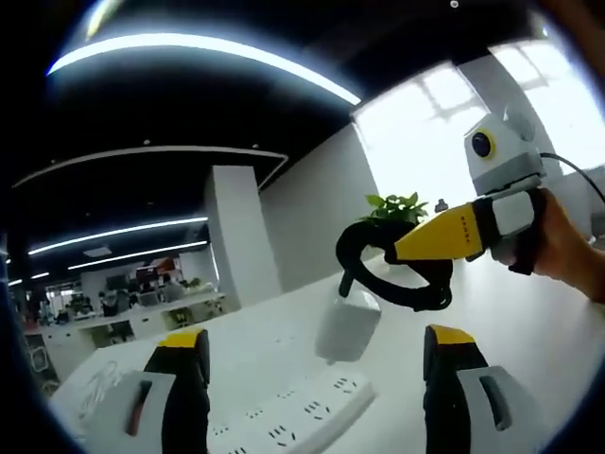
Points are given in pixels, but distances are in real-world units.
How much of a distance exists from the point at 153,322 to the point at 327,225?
105.65 inches

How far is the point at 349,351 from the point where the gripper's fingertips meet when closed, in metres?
0.049

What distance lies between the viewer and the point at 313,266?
131.12 inches

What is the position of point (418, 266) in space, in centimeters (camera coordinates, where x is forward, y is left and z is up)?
(11.0, -6.6, -1.8)

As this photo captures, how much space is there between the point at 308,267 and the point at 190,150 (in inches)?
105.62

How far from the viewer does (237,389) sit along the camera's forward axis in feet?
0.770

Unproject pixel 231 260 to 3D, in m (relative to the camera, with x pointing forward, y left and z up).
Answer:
(2.925, 1.248, -0.358)

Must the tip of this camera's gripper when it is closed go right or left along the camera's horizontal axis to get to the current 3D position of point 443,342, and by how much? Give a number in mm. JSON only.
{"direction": "right", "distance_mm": 67}

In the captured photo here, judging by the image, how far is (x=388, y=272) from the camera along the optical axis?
2.826ft

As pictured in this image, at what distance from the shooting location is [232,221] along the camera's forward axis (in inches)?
120.75

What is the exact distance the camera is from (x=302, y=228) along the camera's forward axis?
3.417 meters

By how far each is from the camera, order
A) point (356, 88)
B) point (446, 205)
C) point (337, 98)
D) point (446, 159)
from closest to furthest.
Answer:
point (446, 205), point (446, 159), point (356, 88), point (337, 98)

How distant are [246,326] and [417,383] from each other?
563 mm

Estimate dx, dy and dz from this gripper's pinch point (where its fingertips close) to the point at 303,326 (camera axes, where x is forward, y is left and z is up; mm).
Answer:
(362, 17, -182)

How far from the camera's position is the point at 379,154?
229.5 centimetres

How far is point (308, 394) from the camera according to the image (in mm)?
164

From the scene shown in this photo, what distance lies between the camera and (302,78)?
150.9cm

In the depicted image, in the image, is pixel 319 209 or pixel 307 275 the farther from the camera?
pixel 307 275

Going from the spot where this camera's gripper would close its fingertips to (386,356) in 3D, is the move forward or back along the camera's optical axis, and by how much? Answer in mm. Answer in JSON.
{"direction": "forward", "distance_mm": 123}

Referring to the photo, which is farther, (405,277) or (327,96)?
(327,96)

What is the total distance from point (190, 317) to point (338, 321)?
2.760 m

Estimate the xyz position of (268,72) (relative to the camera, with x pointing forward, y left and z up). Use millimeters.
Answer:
(1576, 459, 1778)

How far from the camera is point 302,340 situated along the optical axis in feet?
1.299

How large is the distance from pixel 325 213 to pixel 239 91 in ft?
6.911

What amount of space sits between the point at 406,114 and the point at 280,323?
2536mm

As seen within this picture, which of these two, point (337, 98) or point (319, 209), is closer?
point (337, 98)

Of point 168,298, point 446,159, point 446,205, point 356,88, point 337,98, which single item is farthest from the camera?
point 168,298
